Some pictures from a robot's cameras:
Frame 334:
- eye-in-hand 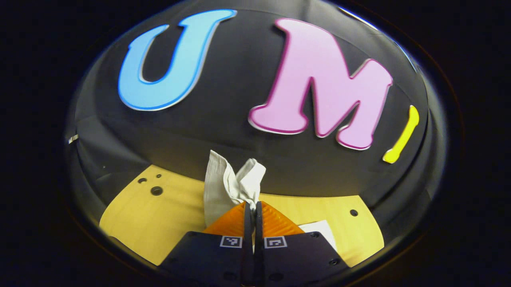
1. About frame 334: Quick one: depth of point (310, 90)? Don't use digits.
two hundred millimetres
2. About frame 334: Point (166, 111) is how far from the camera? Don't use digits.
two hundred thirty-six millimetres
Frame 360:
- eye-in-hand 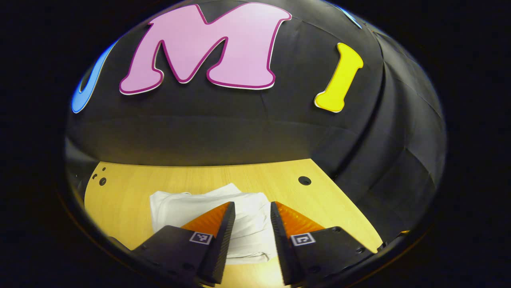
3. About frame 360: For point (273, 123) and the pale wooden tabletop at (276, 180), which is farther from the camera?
the pale wooden tabletop at (276, 180)
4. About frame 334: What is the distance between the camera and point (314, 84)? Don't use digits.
one hundred ninety-one millimetres
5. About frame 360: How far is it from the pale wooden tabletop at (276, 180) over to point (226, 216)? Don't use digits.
three hundred fifty-three millimetres
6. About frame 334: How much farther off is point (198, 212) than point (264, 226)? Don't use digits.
two hundred thirty-four millimetres
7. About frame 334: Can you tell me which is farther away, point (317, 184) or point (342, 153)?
point (317, 184)
